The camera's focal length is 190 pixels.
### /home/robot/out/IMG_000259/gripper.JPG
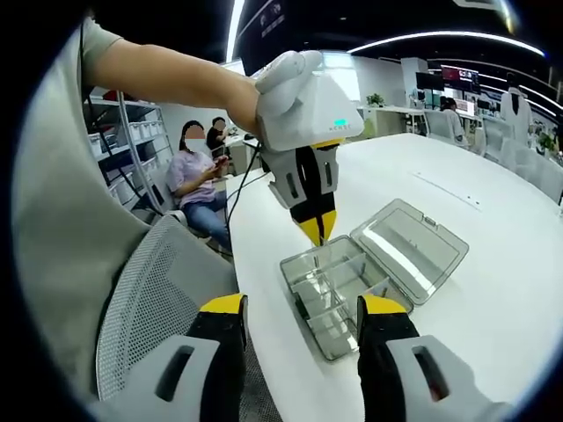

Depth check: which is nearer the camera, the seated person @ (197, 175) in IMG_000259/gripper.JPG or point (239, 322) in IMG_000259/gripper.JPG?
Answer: Point (239, 322) in IMG_000259/gripper.JPG
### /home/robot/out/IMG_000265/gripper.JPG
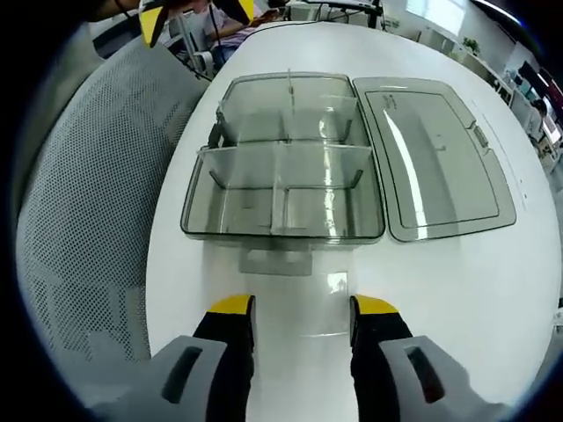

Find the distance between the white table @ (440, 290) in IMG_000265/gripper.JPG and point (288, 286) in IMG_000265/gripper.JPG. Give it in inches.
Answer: 5.3 in
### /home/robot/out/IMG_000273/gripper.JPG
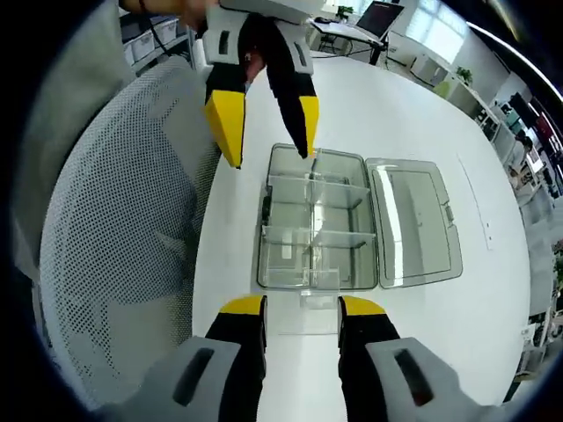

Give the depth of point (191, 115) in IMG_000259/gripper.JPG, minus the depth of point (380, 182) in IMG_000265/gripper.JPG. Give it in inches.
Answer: 116.6 in
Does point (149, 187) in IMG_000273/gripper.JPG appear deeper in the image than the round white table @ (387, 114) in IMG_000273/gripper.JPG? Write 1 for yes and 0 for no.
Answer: 0
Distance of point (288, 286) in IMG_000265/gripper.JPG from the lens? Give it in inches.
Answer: 5.0 in
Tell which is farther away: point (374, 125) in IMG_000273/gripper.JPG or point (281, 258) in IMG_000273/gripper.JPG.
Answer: Point (374, 125) in IMG_000273/gripper.JPG
